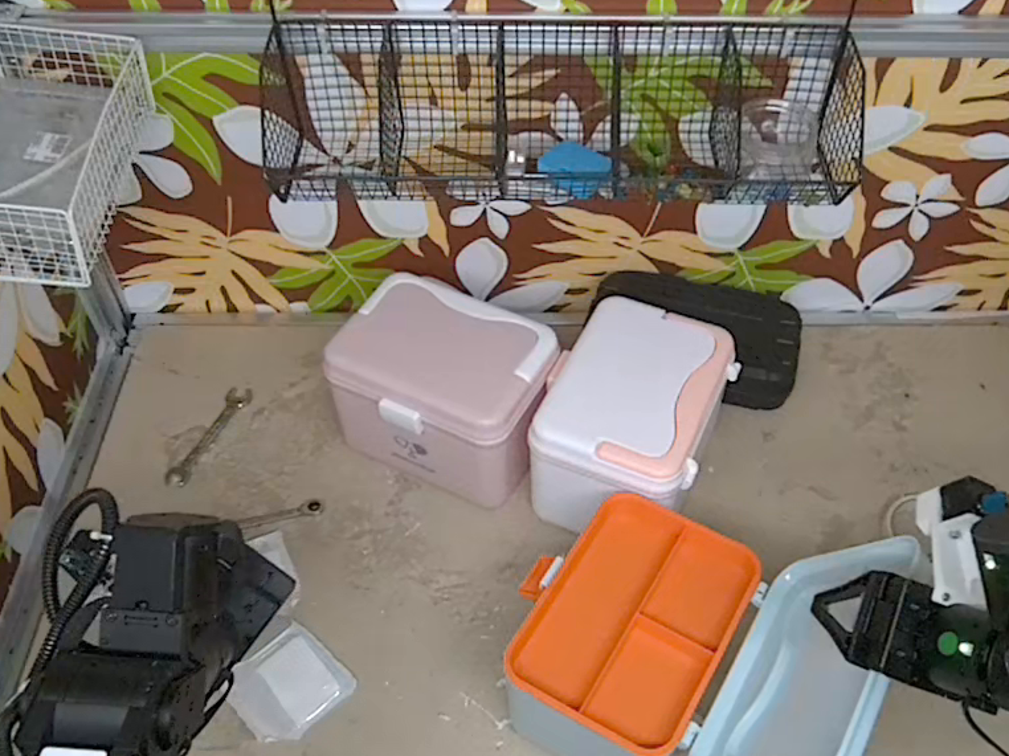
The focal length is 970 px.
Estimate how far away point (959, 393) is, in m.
1.171
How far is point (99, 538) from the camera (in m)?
0.586
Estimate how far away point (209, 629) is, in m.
0.652
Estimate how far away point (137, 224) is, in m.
1.155
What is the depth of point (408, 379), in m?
0.975
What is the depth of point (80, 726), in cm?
51.4
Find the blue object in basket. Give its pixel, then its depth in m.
(579, 170), 0.960 m
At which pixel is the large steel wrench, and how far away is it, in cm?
(176, 475), 108.5 cm
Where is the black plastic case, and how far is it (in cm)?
(764, 330), 115.2 cm
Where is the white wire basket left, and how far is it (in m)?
(11, 155), 0.871 m
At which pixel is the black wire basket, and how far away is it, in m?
(756, 92), 0.989 m
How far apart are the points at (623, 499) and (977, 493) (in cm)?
34.5
